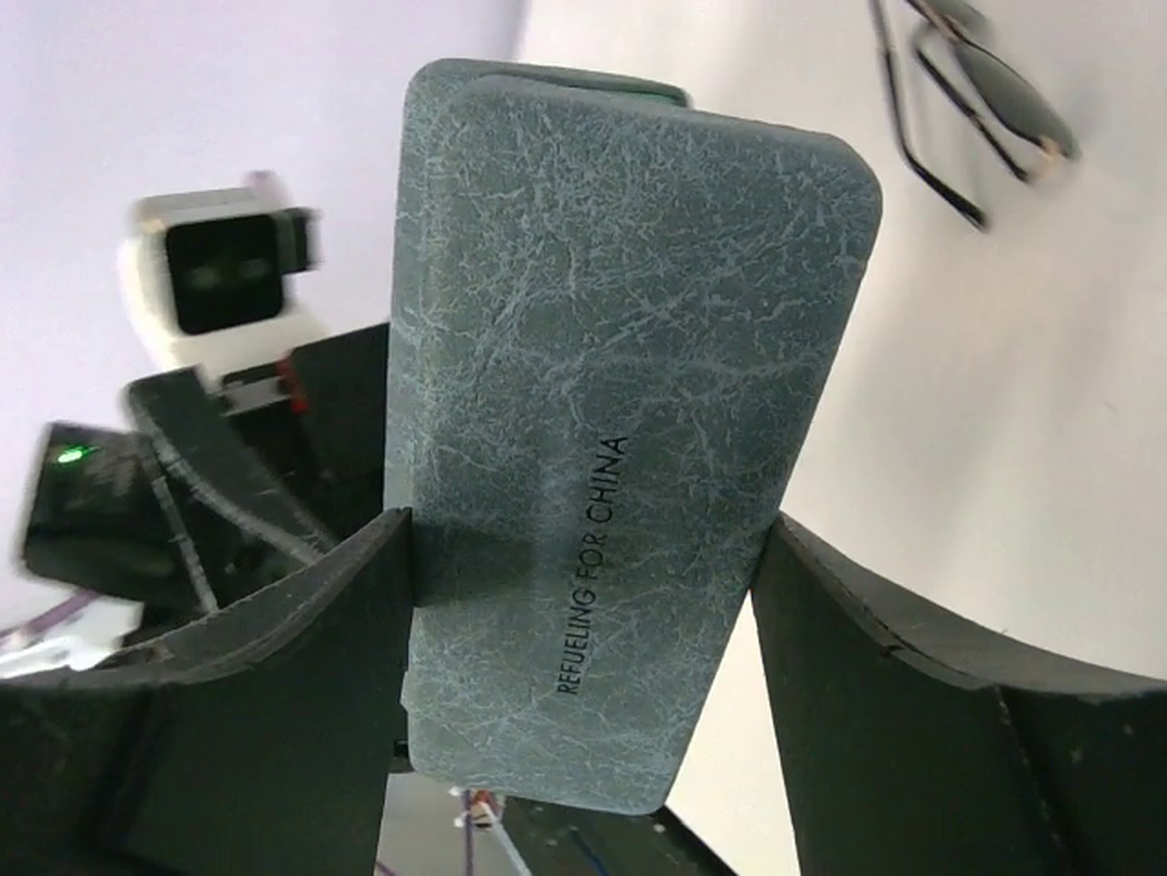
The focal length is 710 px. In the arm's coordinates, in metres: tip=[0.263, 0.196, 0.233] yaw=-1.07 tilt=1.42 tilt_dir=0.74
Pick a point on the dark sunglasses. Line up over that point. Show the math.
Dark sunglasses: at (1000, 95)
Spot straight below the gripper: (576, 511)
Gap right in the picture ≈ 0.039 m
Gap up in the picture ≈ 0.180 m
Picture right, in the arm's axes = (cos(yaw), sin(yaw)) = (cos(-1.07), sin(-1.07)) = (0.480, -0.877)
Picture up, in the arm's axes = (-sin(yaw), cos(yaw)) = (0.877, 0.480)
Move = gap right · picture right + gap up · picture up = 0.039 · (0.480, -0.877) + 0.180 · (0.877, 0.480) = (0.177, 0.052) m
Target = tip + move = (0.263, 0.196) + (0.177, 0.052) = (0.440, 0.248) m
Distance to move = √(0.177² + 0.052²) = 0.184 m
Lined up to begin with (within 0.02 m)? 0.184 ≥ 0.02, so no
